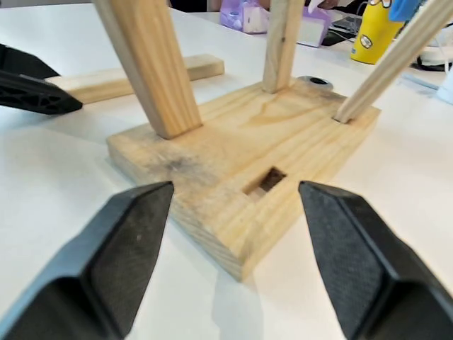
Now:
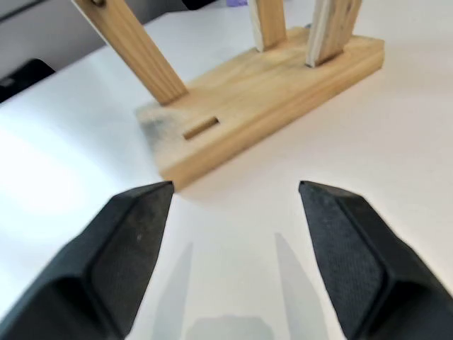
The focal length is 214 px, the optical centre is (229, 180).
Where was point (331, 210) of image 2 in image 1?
on the gripper
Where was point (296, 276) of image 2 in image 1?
out of view
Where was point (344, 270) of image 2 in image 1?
on the gripper
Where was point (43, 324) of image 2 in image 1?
on the gripper
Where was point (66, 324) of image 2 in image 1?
on the gripper
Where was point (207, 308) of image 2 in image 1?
out of view
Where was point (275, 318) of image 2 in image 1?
out of view
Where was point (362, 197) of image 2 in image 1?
on the gripper
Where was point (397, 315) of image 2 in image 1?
on the gripper
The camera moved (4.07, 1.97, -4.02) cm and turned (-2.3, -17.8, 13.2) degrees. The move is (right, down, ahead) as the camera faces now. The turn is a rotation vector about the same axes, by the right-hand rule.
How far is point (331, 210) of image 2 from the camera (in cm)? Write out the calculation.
Same point in image 1: it moves with the camera, so can't triangulate
Depth ~ 7.0 cm
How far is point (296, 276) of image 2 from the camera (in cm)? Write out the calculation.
Same point in image 1: out of view, so can't triangulate
Depth ~ 11.2 cm
